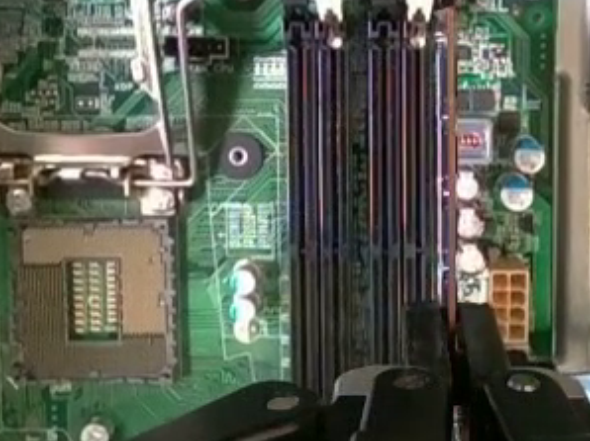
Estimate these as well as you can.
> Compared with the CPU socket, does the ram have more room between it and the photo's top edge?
No.
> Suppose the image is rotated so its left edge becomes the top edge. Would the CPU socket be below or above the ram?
Above.
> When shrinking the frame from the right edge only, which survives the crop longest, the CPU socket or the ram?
The CPU socket.
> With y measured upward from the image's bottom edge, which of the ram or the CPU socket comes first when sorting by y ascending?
The CPU socket.
